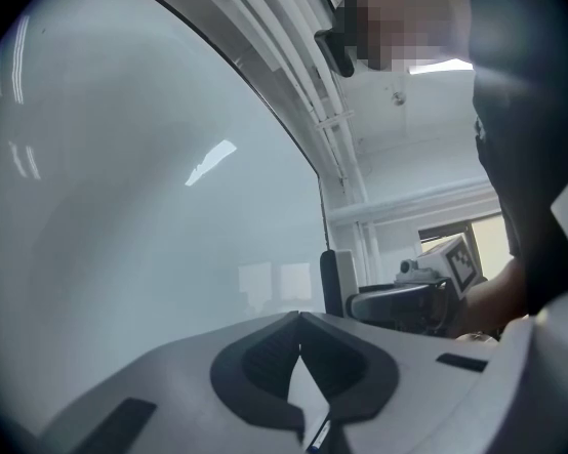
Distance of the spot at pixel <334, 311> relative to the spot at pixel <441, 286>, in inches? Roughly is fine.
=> 5 in
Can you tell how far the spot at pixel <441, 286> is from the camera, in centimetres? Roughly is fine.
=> 12 cm
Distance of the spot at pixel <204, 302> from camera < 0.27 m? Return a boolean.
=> true
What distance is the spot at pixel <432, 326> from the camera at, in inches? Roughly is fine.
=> 4 in
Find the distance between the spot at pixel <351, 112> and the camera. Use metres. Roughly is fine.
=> 1.25 m
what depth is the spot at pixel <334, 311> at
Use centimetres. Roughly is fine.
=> 15 cm
